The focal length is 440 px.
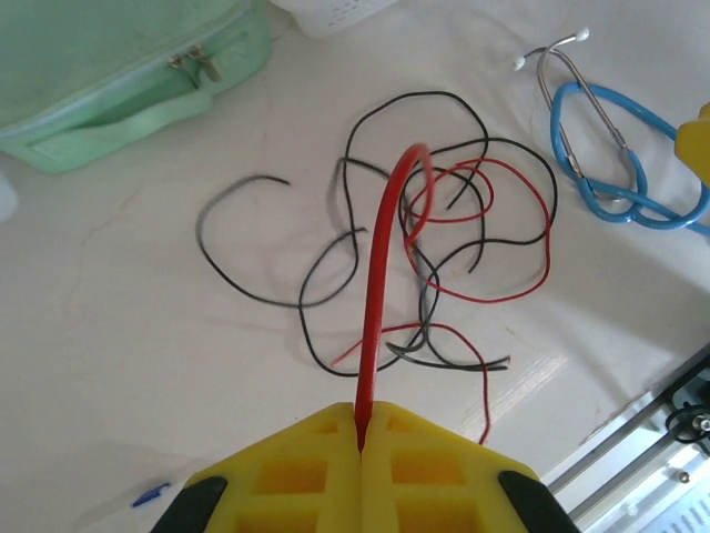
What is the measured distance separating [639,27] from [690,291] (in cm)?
26.6

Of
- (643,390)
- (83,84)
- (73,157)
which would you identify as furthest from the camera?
(643,390)

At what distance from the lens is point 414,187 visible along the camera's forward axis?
40.5 centimetres

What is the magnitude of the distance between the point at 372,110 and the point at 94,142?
0.242m

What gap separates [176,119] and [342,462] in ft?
1.225

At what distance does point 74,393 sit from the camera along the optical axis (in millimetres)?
374

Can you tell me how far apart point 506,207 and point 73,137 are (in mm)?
372

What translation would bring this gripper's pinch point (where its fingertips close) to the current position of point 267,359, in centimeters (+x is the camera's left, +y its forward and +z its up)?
(7.9, 29.1, -4.7)

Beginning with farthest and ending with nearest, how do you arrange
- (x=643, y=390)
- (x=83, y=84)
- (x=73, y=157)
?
1. (x=643, y=390)
2. (x=73, y=157)
3. (x=83, y=84)

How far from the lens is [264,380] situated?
38.2 centimetres

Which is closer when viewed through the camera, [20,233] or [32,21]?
[32,21]

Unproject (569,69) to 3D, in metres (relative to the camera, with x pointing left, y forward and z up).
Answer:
(-0.205, 0.413, 0.188)

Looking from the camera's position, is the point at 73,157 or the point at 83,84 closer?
the point at 83,84

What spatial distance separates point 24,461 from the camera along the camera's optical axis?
36.7 cm

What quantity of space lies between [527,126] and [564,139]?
37 mm

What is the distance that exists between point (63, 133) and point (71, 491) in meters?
0.295

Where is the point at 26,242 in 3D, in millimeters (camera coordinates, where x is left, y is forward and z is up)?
(294, 385, 21)

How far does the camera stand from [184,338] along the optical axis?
1.256ft

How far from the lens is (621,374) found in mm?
397

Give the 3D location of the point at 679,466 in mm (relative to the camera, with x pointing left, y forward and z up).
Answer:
(-293, 391, -182)

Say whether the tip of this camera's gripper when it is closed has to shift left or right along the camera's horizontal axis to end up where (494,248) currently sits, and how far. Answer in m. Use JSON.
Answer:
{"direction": "right", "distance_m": 0.126}

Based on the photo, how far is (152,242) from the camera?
39.0cm

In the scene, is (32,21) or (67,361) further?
(67,361)

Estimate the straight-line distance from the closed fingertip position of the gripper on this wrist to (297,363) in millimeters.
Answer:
300

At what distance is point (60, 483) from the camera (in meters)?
0.366

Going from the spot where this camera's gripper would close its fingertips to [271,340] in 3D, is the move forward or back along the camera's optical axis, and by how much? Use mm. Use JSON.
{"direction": "forward", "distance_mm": 293}

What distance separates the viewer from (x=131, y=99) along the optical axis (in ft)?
1.100
